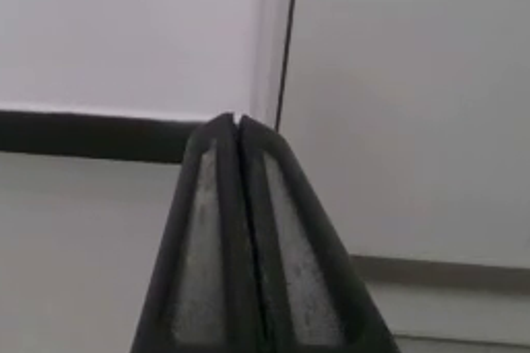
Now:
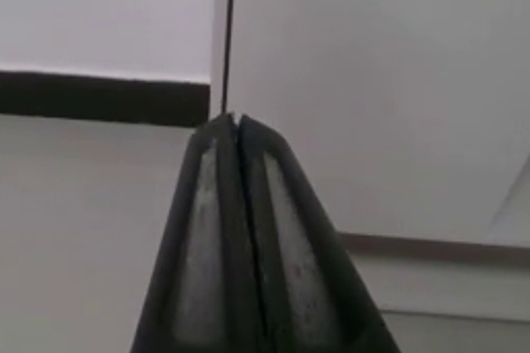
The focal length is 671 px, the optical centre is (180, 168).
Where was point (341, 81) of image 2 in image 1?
[385, 108]
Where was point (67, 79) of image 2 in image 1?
[107, 120]
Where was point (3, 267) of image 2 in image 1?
[48, 297]
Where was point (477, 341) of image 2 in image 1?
out of view
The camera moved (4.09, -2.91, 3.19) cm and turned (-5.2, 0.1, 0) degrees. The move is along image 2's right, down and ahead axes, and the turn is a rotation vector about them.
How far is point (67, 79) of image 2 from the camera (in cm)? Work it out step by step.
In image 1: (107, 120)
Lens distortion: small
Without the rotation = (107, 120) rotated by (5.2, -0.1, 0) degrees = (105, 58)
Shift in x = 105 − 67 = 38 px
Pixels from centre = 105 − 180 = -75 px
Depth = (focal length × move right − pixels from centre × move ahead) / shift = (671 × 4.09 − (-75) × 3.19) / 38 = (2744.39 − (-239.25)) / 38 = 2983.64 / 38 = 78.5 cm
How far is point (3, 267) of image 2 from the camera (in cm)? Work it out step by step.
In image 1: (48, 297)
Lens distortion: small
Without the rotation = (48, 297) rotated by (5.2, -0.1, 0) degrees = (49, 235)
Shift in x = 49 − 3 = 46 px
Pixels from centre = 49 − 180 = -131 px
Depth = (focal length × move right − pixels from centre × move ahead) / shift = (671 × 4.09 − (-131) × 3.19) / 46 = (2744.39 − (-417.89)) / 46 = 3162.28 / 46 = 68.7 cm
